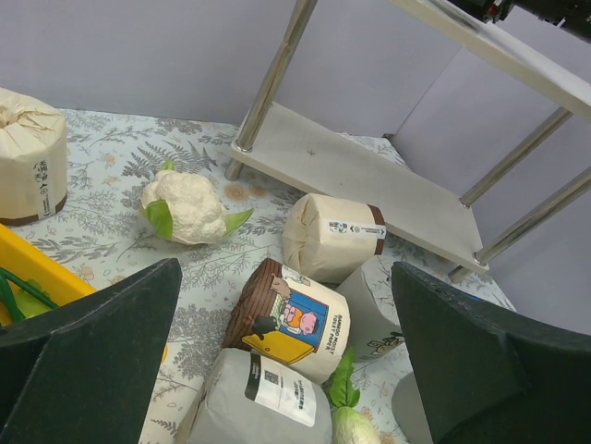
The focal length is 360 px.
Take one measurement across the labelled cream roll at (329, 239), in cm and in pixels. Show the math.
Real size ≈ 14.4 cm
Edge pixels: (284, 231), (382, 250)
Size in the image = √((382 - 284)² + (250 - 231)²) = 100 px
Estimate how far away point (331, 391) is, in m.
0.405
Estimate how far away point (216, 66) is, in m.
0.622
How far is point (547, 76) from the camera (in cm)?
42.5
